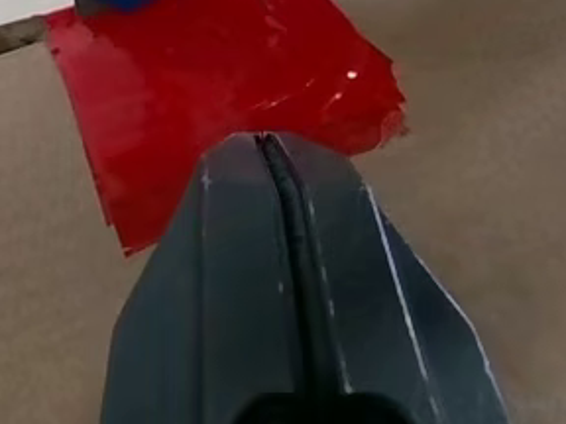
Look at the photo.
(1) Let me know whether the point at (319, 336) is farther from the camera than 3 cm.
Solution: Yep.
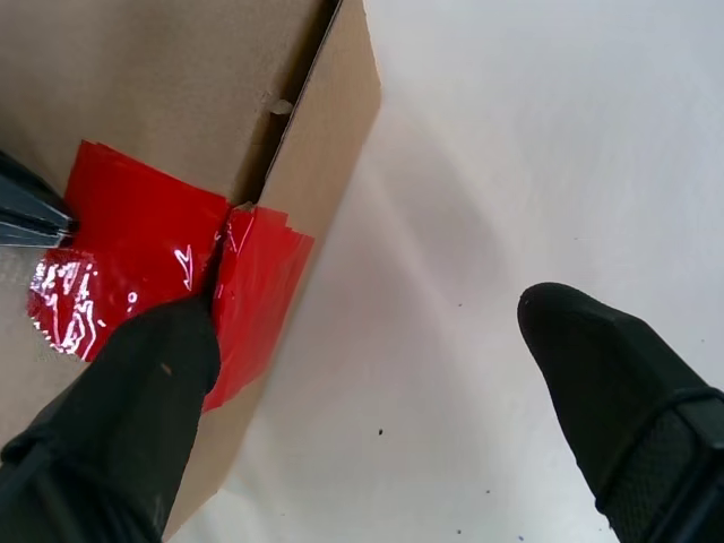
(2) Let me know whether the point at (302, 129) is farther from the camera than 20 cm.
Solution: Nope.
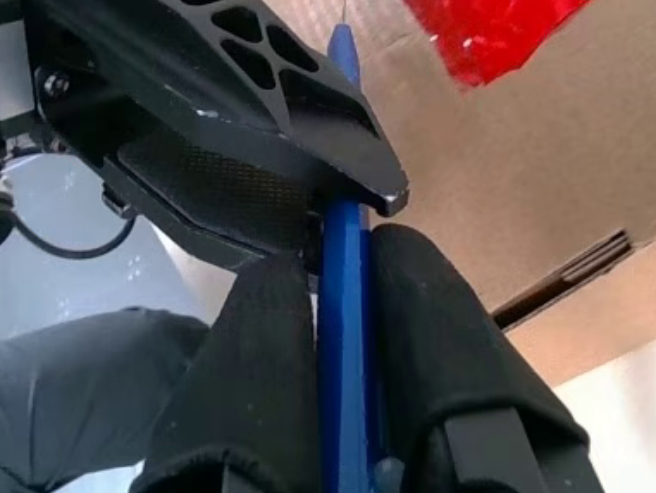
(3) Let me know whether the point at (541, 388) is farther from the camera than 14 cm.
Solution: Nope.
